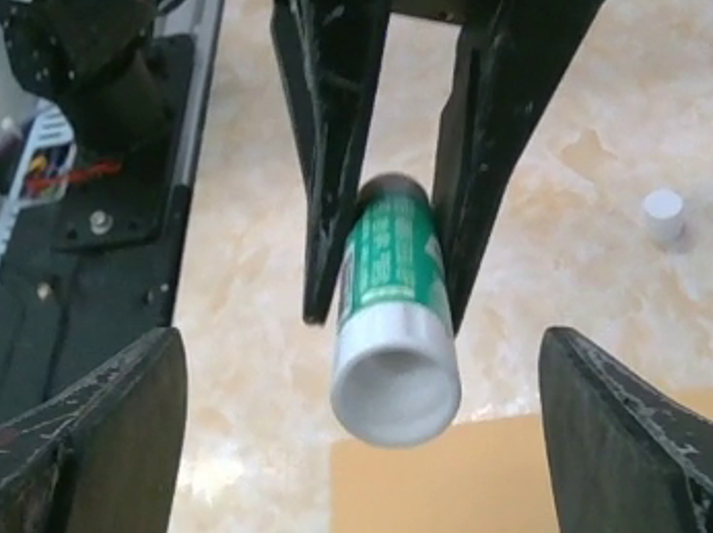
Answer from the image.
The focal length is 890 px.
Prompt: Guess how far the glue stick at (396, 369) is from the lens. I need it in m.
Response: 0.13 m

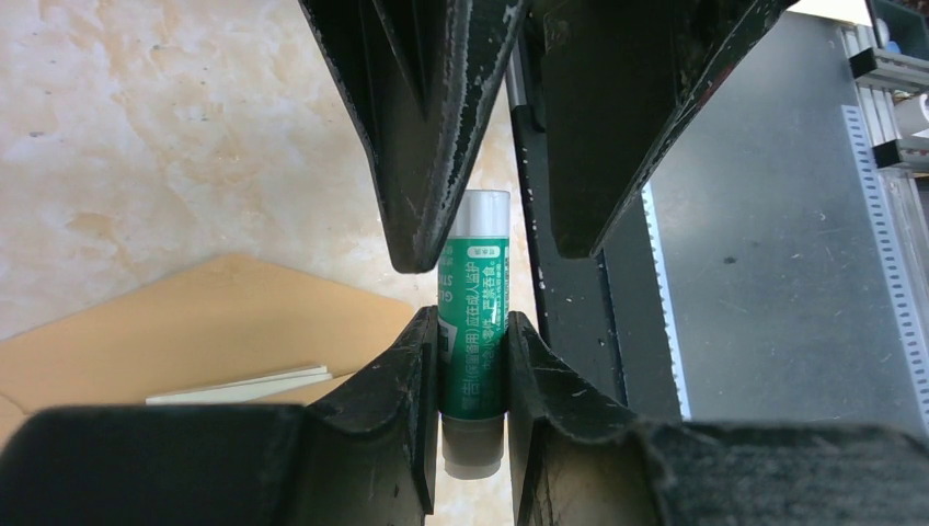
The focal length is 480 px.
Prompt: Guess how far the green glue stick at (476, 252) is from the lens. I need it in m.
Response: 0.12 m

